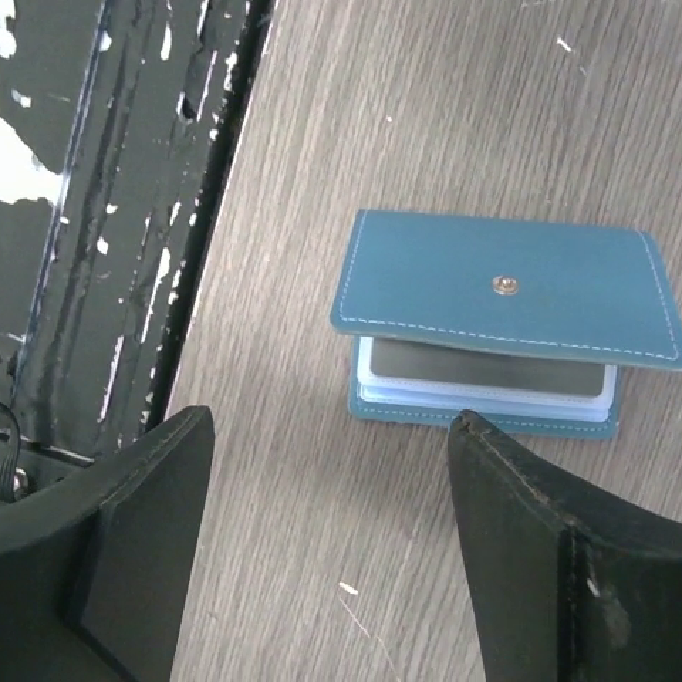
[request] How far does the hand need to go straight ahead to be even with the card holder at x=502, y=290?
[reply] 5.5 cm.
[request] Does the hand's line of travel pass the card holder at x=502, y=290 at a distance of 2.8 cm or less? Answer yes or no.
[reply] No.
